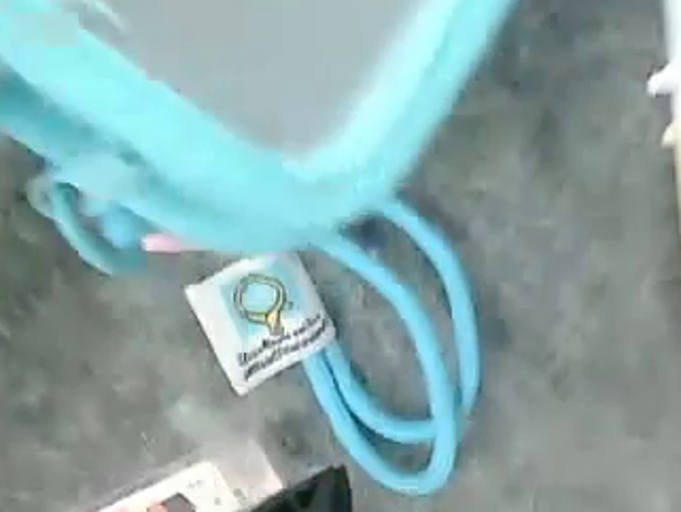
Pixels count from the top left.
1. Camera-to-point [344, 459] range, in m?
0.246 m
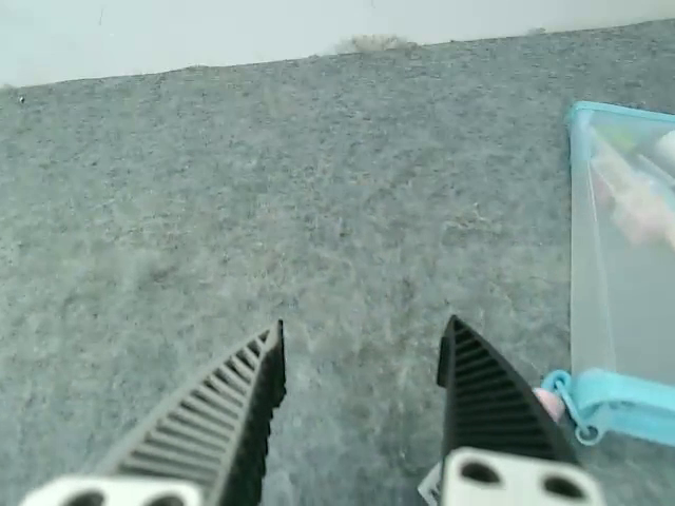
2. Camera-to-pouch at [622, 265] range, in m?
0.252 m
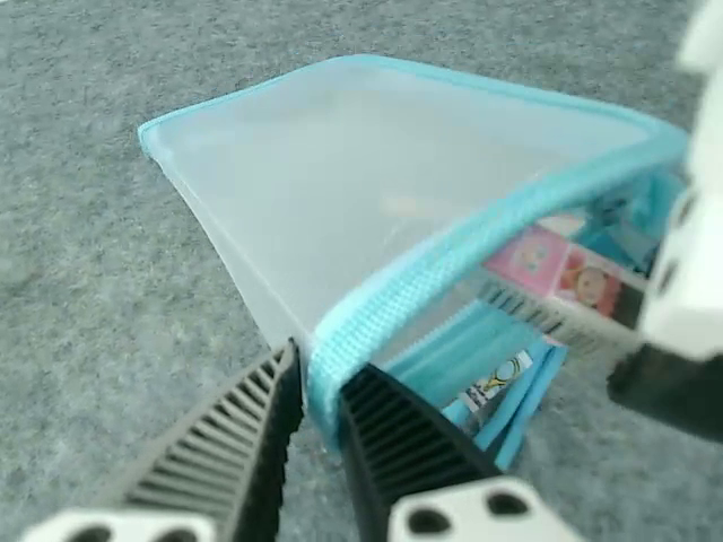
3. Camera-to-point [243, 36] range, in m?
0.312 m
